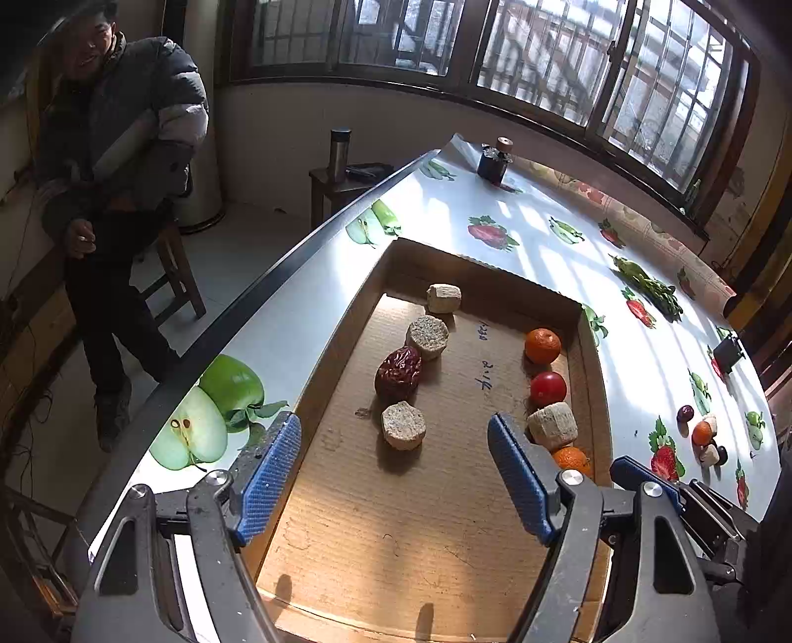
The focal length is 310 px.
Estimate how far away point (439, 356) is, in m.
0.237
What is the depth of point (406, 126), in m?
1.097
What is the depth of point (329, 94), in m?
1.066
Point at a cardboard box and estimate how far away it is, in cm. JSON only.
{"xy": [386, 543], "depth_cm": 14.5}
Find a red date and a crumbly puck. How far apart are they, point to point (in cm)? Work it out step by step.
Red date: pixel (397, 376), depth ≈ 19.4 cm
Crumbly puck: pixel (402, 420), depth ≈ 18.1 cm
Difference in the image plane ≈ 2.6 cm
Depth difference = 19.4 - 18.1 = 1.3 cm
Total distance = sqrt(difference in the image plane^2 + depth difference^2) = sqrt(2.6^2 + 1.3^2) = 2.9 cm
